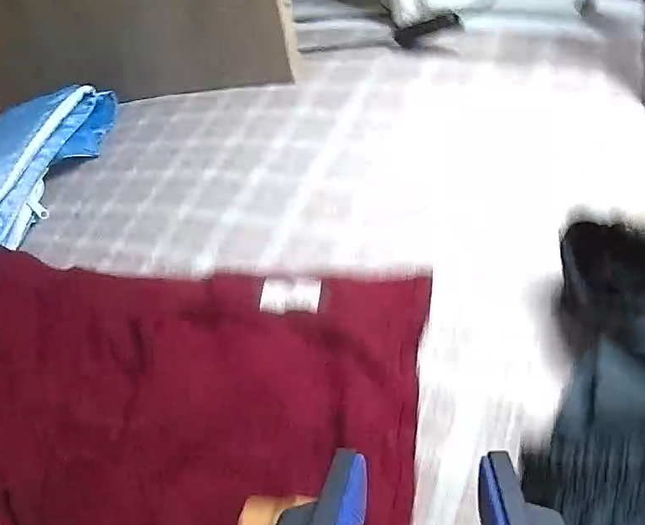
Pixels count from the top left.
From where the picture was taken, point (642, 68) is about 13.0 in away.
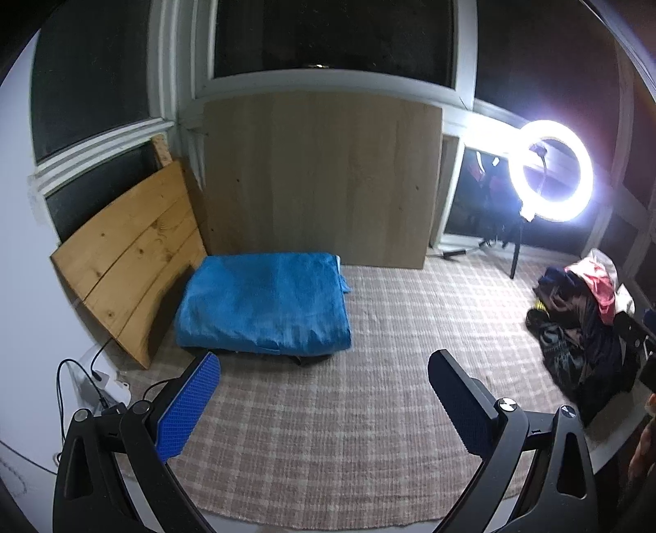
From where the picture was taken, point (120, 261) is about 13.5 in away.
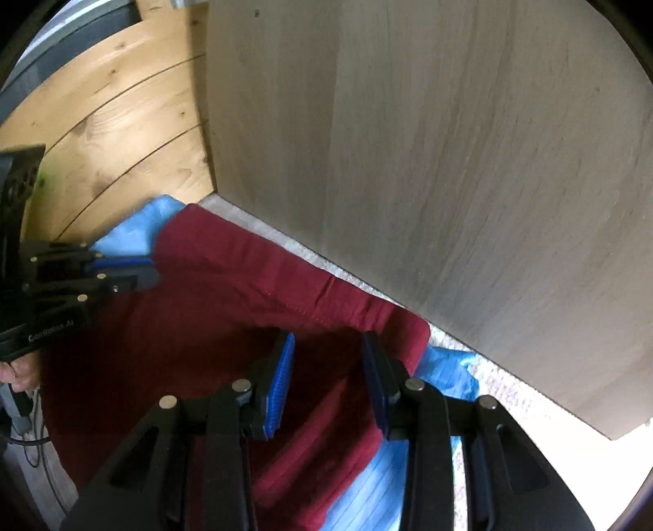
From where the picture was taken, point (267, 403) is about 2.7 in away.
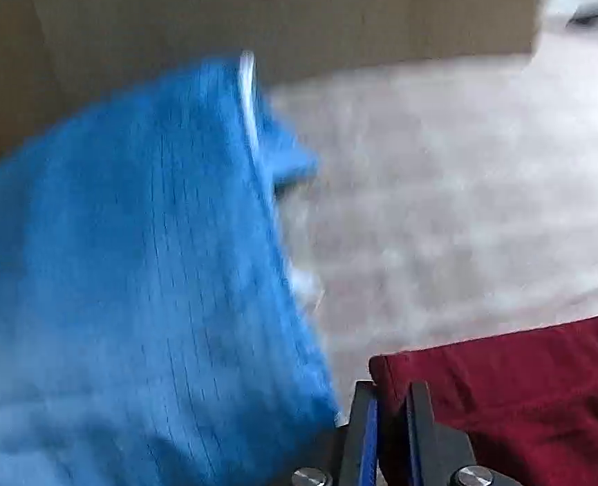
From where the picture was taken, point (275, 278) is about 5.6 in away.
